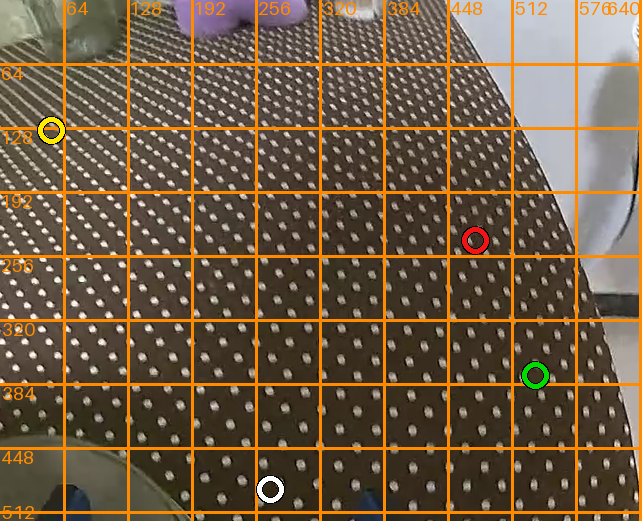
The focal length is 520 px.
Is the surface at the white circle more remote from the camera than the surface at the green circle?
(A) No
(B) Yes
(A) No
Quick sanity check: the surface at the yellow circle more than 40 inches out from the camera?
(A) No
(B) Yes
(A) No
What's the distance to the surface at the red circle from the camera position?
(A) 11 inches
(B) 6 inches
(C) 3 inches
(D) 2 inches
(A) 11 inches
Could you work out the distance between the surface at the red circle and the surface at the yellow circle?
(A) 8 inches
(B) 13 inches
(B) 13 inches
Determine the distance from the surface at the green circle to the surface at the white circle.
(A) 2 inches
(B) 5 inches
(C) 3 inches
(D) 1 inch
(B) 5 inches
